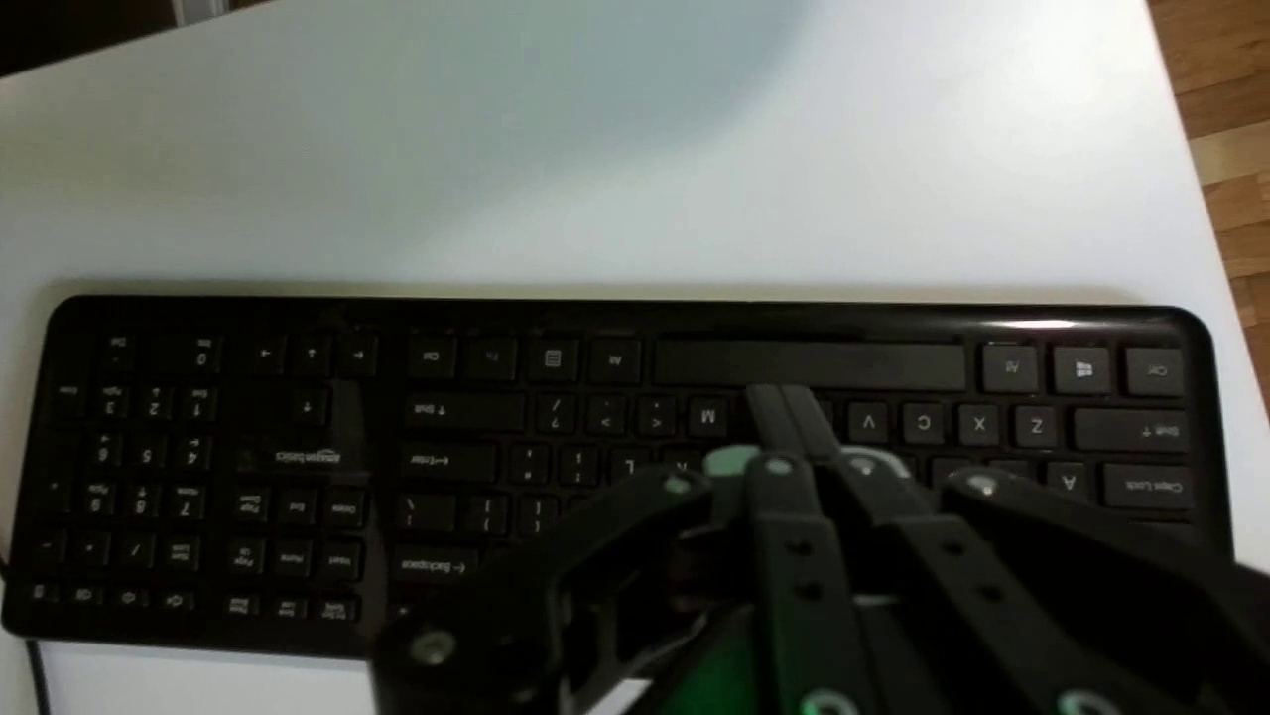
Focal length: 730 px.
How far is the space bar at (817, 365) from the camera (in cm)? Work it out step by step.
Real span ~ 11.0 cm
Edge pixels: (656, 362), (965, 368)
Apparent span = sqrt((965 - 656)**2 + (368 - 362)**2) = 309 px
Depth = focal length * real span / apparent span = 730 * 11.0 / 309 = 26.0 cm
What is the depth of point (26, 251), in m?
0.327
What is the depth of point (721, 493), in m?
0.130
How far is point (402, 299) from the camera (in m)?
0.290
